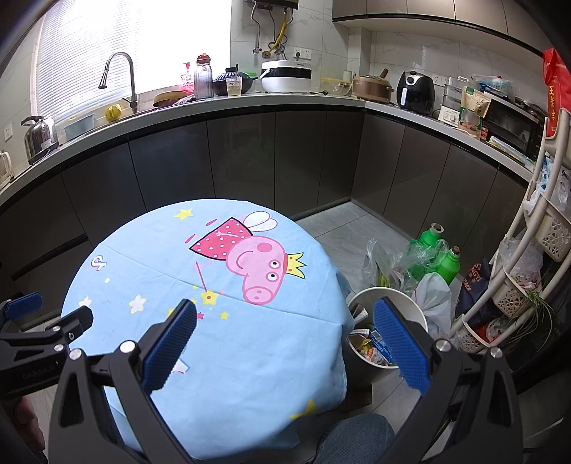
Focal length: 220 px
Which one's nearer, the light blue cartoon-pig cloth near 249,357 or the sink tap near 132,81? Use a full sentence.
Between the light blue cartoon-pig cloth near 249,357 and the sink tap near 132,81, the one closer to the camera is the light blue cartoon-pig cloth.
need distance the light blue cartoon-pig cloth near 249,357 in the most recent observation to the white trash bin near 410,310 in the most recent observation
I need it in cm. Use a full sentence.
The estimated distance from the white trash bin near 410,310 in the most recent observation to the light blue cartoon-pig cloth near 249,357 in the most recent observation is 38.1 cm.
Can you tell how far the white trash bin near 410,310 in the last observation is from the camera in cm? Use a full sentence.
The white trash bin near 410,310 in the last observation appears at a camera distance of 43.2 cm.
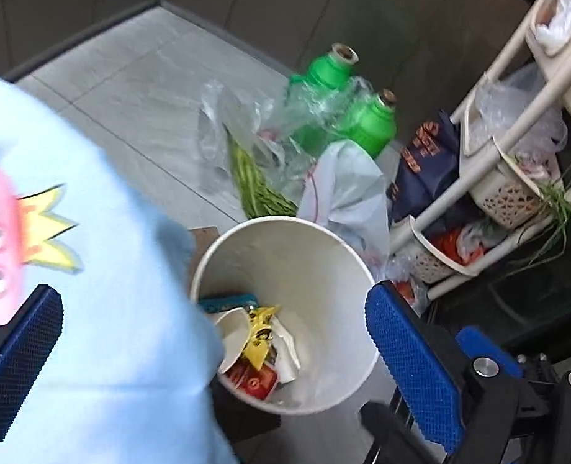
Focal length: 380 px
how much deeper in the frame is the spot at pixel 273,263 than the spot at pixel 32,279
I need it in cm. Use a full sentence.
With the spot at pixel 32,279 set to zero depth, the spot at pixel 273,263 sits at 28.7 cm.
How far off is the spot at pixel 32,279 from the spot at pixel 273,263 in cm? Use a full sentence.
The distance separating the spot at pixel 273,263 and the spot at pixel 32,279 is roughly 31.4 cm.
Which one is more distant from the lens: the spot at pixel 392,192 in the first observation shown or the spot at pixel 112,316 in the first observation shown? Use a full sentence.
Looking at the spot at pixel 392,192 in the first observation shown and the spot at pixel 112,316 in the first observation shown, the one further back is the spot at pixel 392,192 in the first observation shown.
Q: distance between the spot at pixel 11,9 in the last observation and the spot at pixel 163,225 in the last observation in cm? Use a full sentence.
From the spot at pixel 11,9 in the last observation to the spot at pixel 163,225 in the last observation it is 91.3 cm.
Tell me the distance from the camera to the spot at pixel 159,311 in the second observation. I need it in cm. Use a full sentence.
Looking through the camera, the spot at pixel 159,311 in the second observation is about 20.7 cm away.
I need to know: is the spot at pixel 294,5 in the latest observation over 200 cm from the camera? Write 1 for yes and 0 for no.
0
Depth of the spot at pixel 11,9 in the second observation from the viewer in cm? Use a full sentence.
The spot at pixel 11,9 in the second observation is at a depth of 65.8 cm.
